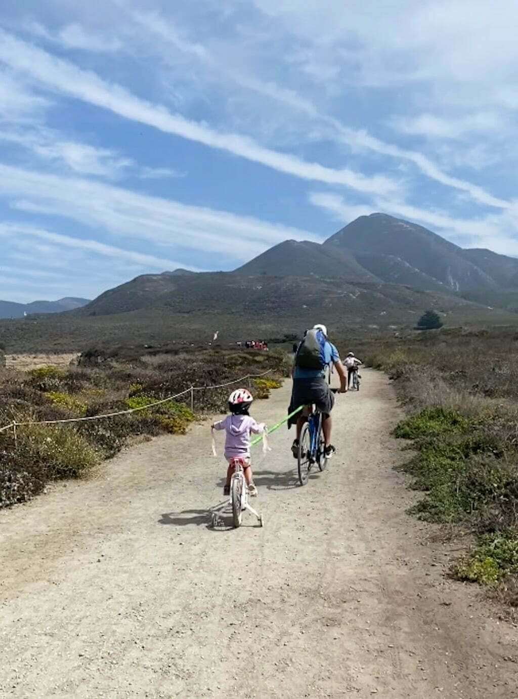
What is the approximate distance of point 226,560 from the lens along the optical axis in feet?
18.3

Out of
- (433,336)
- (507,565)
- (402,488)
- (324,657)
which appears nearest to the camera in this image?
(324,657)

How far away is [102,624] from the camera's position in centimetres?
434

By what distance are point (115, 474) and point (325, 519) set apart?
4.06 m

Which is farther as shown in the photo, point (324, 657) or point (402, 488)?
point (402, 488)

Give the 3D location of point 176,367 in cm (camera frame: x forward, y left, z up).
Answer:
(2486, 350, -76)

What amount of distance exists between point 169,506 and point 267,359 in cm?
2739

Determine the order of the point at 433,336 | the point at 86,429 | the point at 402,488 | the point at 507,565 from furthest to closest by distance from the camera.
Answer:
the point at 433,336
the point at 86,429
the point at 402,488
the point at 507,565

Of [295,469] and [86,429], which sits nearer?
[295,469]

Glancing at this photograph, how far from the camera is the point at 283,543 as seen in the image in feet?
19.9

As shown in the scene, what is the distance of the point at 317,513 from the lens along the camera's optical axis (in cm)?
719

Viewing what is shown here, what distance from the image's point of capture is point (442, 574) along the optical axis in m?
5.26

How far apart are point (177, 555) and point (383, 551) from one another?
2.07 metres

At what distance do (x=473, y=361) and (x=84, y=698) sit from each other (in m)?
25.6

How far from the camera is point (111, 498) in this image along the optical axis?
812cm

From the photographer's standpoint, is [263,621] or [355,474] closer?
[263,621]

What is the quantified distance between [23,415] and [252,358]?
2355cm

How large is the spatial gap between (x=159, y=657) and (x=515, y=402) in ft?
42.3

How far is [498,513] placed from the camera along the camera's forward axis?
6.25m

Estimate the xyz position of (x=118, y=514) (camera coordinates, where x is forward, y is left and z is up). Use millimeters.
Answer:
(7352, 1768, -2080)

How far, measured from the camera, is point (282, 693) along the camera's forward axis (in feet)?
11.6

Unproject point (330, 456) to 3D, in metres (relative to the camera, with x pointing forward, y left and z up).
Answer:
(9.70, -1.18, -1.78)

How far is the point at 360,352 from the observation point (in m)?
45.2
